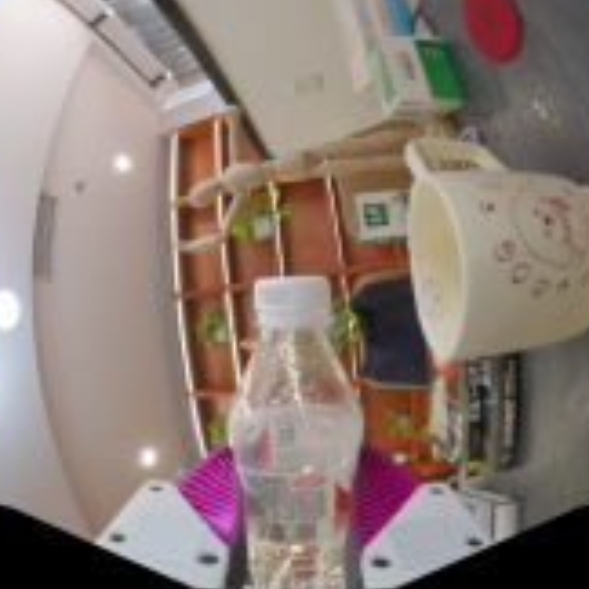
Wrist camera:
Operator: Could you estimate how far the surface at <394, 245> is from the camera?
Robot: The surface at <394, 245> sits 7.4 feet from the camera.
Operator: How much further from the camera does the surface at <416, 452> appear to be than the surface at <307, 70>?
Robot: The surface at <416, 452> is more remote from the camera than the surface at <307, 70> by 4.6 feet.
Operator: Camera distance of the surface at <78, 274>?
Robot: Relative to the camera, the surface at <78, 274> sits at a depth of 5.3 feet.
